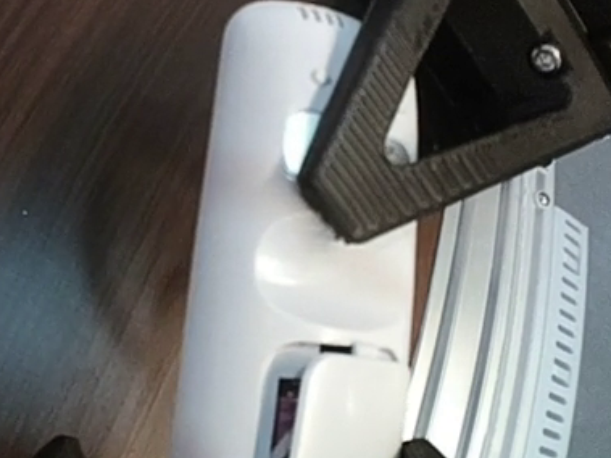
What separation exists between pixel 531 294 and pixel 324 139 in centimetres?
27.1

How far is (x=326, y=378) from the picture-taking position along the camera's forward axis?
8.5cm

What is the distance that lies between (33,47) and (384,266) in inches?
8.56

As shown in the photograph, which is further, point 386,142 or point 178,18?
point 178,18

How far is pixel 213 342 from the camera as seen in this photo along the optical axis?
0.09m

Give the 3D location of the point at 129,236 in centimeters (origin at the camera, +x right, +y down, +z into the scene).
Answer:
(-7.5, 0.4, 22.4)

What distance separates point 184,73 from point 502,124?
0.605ft

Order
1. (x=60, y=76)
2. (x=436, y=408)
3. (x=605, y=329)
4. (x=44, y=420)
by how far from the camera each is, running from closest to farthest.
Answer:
(x=44, y=420), (x=60, y=76), (x=436, y=408), (x=605, y=329)

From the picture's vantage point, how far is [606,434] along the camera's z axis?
310 millimetres

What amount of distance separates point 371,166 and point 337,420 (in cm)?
4.2

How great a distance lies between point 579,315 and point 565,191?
0.09m

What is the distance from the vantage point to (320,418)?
0.275 feet

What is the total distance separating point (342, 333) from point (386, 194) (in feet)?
0.08

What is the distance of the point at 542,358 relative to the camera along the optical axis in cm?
30.3

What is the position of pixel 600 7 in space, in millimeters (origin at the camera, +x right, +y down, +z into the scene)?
(71, -50, 108)

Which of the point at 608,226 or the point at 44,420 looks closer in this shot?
the point at 44,420

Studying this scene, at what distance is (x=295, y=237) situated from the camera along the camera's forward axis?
0.09m

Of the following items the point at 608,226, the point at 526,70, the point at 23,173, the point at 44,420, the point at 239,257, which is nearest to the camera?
the point at 239,257

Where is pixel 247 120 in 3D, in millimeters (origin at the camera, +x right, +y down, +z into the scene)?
(-10, -19, 95)

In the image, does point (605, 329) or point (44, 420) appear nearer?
point (44, 420)

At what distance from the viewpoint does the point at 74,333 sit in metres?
0.20

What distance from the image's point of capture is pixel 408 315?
0.10 metres

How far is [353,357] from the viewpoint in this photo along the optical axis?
8.9 cm
